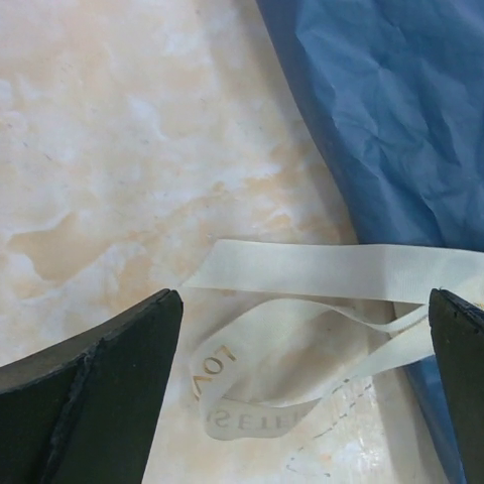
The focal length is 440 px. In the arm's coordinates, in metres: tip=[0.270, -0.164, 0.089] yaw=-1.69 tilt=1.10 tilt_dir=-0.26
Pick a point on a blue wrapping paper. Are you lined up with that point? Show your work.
Blue wrapping paper: at (481, 103)
Where the gripper would land, going straight down: (264, 310)
Offset right in the image ≈ 0.077 m
Offset up in the image ≈ 0.083 m
Image right, in the arm's axes = (cos(yaw), sin(yaw)) = (cos(-1.69), sin(-1.69)) = (-0.119, -0.993)
Image up, in the arm's axes = (-sin(yaw), cos(yaw)) = (0.993, -0.119)
Move = offset right * image right + offset up * image up = 0.077 * (-0.119, -0.993) + 0.083 * (0.993, -0.119) = (0.073, -0.086) m
New position = tip + move = (0.270, -0.164) + (0.073, -0.086) = (0.343, -0.250) m
Distance to move = sqrt(0.073^2 + (-0.086)^2) = 0.113 m
Lined up (within 0.02 m)? 0.113 >= 0.02, so no
